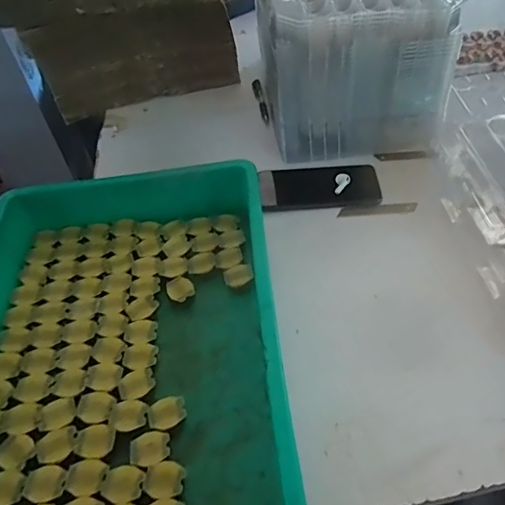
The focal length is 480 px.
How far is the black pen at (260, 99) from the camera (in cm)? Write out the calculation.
Edge pixels: (254, 80), (268, 124)
Actual size across the line of sight ≈ 8.1 cm
Size in pixels = √((268 - 254)² + (124 - 80)²) = 46 px
Depth = focal length × actual size / size in pixels = 480 × 8.1 / 46 = 84.5 cm
